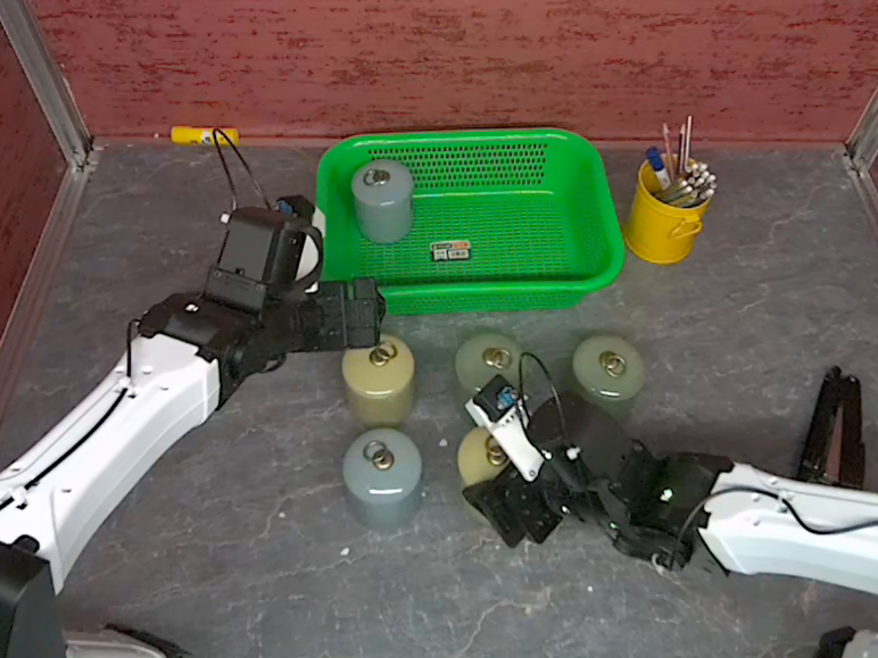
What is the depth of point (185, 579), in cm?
84.1
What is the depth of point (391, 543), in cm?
86.4
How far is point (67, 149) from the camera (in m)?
1.245
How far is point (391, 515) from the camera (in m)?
0.868
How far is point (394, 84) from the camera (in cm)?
118.4
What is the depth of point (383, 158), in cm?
111.6
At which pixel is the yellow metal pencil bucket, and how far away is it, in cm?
(662, 231), 104.8 cm
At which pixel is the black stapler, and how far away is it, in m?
(835, 455), 0.915 m
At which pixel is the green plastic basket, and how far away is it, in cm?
(506, 221), 114.4 cm
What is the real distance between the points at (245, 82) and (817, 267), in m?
0.834
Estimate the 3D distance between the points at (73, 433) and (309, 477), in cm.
44.9
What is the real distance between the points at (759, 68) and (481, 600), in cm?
80.1
